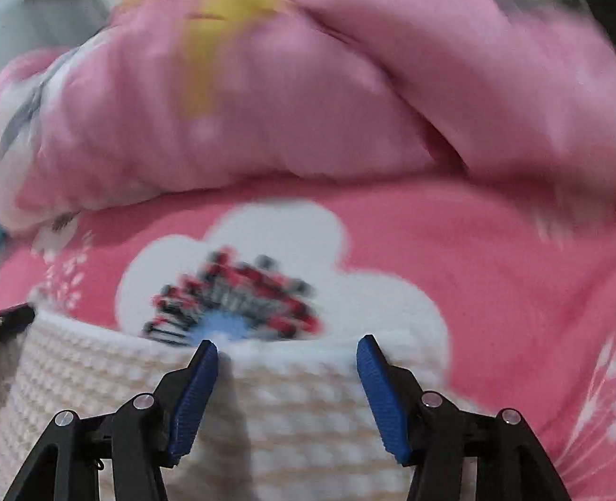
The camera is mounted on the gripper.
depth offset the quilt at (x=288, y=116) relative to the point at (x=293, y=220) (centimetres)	-2.9
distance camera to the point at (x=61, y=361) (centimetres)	13.9
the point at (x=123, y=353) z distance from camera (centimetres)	13.8
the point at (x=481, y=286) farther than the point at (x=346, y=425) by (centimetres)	3.4
